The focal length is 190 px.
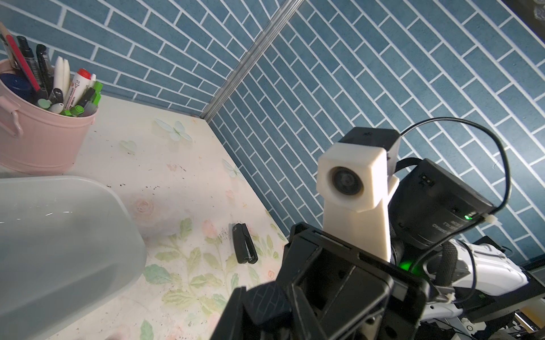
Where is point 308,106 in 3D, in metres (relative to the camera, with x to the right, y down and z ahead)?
(0.147, -0.249, 0.669)

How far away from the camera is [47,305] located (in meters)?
0.218

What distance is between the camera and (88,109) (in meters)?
0.271

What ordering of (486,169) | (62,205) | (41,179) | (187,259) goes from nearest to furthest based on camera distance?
(41,179)
(62,205)
(187,259)
(486,169)

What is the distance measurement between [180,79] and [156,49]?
0.385 ft

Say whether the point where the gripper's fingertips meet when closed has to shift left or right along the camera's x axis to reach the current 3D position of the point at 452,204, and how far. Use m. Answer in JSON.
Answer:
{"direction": "right", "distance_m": 0.144}

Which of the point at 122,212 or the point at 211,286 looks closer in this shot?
the point at 122,212

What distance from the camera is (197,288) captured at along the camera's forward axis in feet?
1.193

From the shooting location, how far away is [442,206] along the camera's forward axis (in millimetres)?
151

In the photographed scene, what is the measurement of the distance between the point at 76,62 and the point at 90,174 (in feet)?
0.863

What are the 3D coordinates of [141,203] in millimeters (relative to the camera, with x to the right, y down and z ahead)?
(-246, 39, 377)

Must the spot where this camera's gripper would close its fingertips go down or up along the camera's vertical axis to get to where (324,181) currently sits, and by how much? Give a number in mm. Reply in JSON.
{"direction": "up", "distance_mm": 51}

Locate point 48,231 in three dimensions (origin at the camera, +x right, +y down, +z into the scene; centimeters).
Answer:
(-29.0, 6.1, 25.3)

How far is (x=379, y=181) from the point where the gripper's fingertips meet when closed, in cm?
7.8

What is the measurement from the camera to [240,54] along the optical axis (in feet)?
2.291

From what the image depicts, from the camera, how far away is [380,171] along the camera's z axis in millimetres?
99

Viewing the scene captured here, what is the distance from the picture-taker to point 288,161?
72.7cm

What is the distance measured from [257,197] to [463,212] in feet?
2.100

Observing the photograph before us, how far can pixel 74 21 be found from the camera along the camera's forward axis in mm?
364

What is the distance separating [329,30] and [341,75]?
13.9 centimetres

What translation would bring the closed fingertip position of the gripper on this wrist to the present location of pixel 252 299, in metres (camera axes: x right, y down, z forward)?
(-0.006, -0.005, -0.016)

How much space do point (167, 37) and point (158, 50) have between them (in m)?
0.038

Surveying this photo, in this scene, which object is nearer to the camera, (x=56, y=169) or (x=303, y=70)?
(x=56, y=169)

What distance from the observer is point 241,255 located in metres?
0.477

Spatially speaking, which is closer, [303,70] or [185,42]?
[185,42]

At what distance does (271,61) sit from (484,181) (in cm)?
72.8

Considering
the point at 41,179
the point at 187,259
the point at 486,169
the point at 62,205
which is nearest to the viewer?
the point at 41,179
